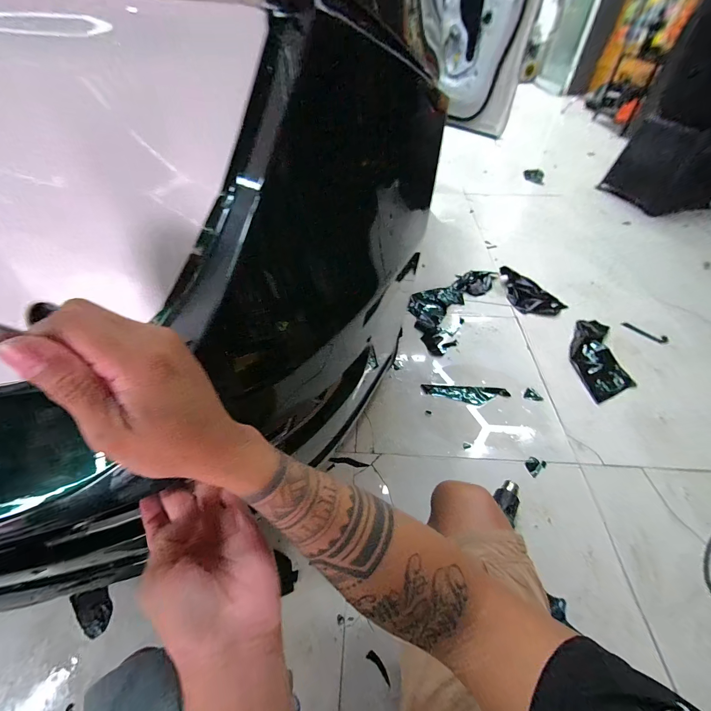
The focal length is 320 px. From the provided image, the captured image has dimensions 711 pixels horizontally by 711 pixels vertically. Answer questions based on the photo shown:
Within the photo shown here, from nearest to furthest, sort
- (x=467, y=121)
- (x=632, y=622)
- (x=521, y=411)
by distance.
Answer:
(x=632, y=622), (x=521, y=411), (x=467, y=121)

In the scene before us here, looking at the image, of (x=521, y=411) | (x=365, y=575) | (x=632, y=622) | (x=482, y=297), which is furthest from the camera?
(x=482, y=297)

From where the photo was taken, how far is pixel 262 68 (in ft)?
0.650

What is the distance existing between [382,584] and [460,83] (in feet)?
7.917

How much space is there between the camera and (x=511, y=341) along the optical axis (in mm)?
1227

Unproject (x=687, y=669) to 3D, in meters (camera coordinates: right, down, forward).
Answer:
(0.651, 0.615, 0.626)

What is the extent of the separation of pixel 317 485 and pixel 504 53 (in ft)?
7.241

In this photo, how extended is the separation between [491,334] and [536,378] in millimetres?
231

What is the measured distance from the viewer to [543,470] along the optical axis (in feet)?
2.831

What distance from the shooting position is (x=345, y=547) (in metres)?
0.218

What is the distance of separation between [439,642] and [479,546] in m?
0.253

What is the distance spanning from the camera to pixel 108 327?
0.157 metres

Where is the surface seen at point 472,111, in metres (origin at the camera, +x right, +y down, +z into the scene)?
(0.677, -1.414, 1.853)

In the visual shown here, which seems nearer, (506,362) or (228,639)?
(228,639)

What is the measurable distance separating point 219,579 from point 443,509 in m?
0.390

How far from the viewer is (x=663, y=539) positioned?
77.9 centimetres

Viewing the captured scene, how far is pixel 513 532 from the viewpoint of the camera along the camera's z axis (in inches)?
18.47

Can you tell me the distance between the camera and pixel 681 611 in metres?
0.685

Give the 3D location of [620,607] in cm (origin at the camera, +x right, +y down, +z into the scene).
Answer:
(56.5, 53.9, 68.2)

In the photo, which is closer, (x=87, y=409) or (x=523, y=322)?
(x=87, y=409)

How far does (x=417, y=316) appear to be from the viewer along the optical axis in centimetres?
128.5

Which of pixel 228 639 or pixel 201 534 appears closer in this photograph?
pixel 228 639

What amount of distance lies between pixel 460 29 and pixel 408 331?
1.770 metres
